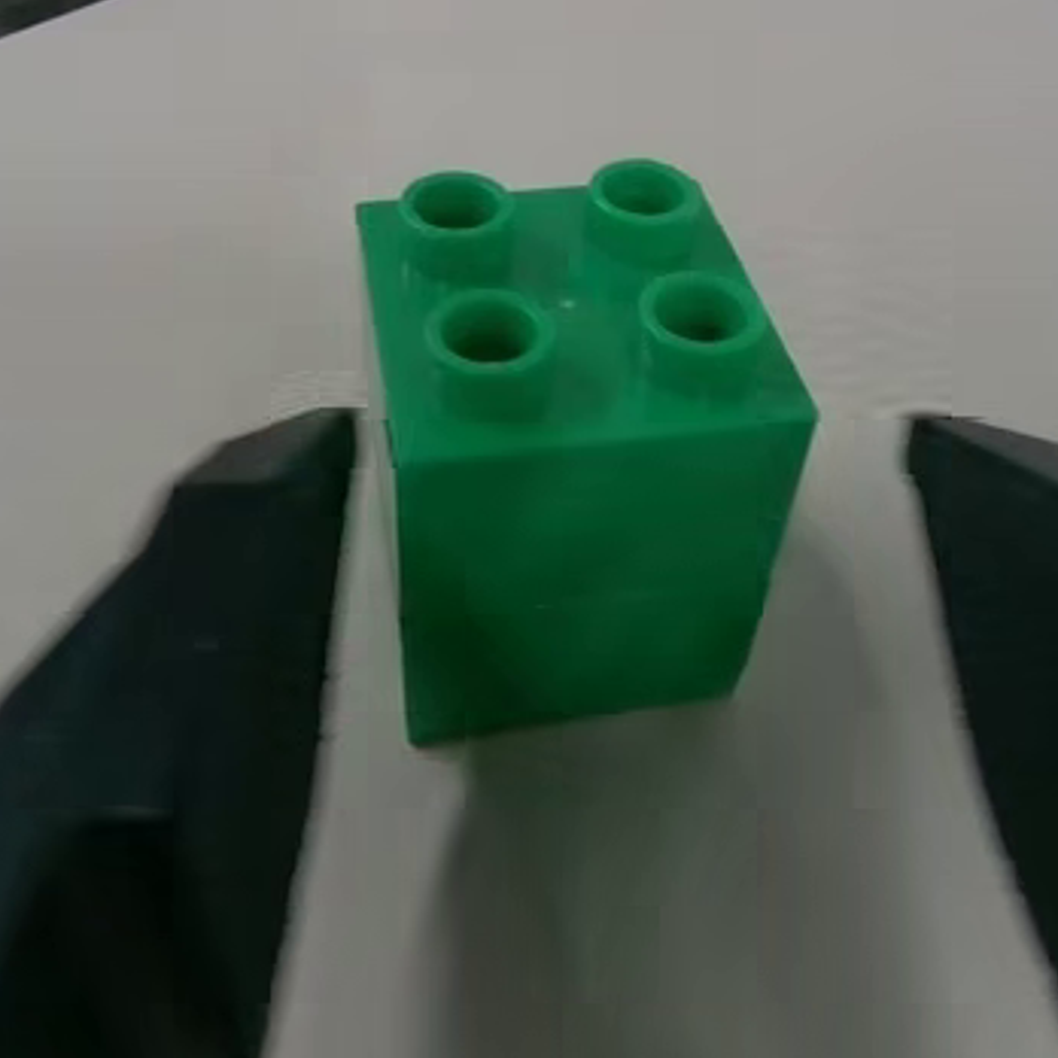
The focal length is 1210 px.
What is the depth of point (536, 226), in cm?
11.7
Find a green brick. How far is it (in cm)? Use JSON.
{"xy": [600, 408], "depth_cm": 9.6}
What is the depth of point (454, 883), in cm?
10.9
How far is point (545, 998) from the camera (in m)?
0.102
